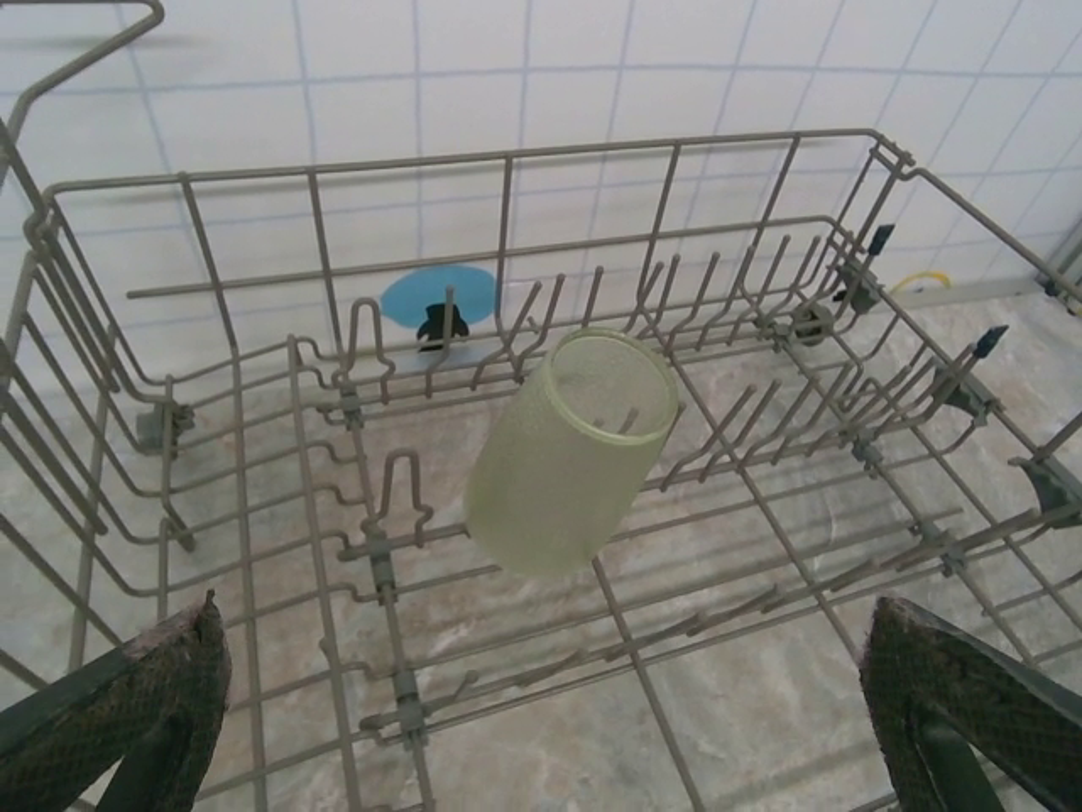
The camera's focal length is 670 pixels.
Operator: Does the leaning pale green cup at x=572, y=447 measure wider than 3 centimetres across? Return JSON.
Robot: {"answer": true}
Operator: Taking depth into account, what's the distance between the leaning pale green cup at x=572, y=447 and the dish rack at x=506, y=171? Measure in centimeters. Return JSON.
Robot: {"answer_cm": 21.8}
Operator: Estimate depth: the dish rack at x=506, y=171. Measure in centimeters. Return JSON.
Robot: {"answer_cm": 40.3}
